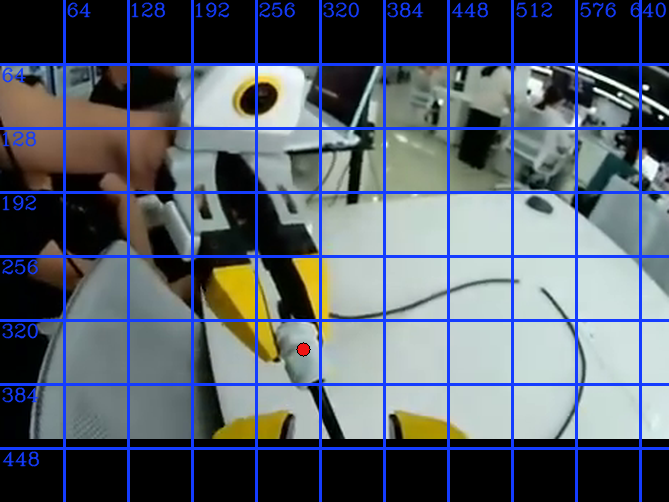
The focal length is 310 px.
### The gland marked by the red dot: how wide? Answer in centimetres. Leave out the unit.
1.9

